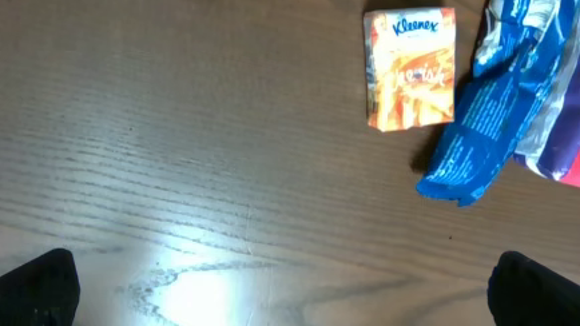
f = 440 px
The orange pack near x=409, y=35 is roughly 5.5 centimetres across.
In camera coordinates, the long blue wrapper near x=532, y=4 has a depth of 26.9 centimetres.
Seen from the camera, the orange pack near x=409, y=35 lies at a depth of 25.9 centimetres.
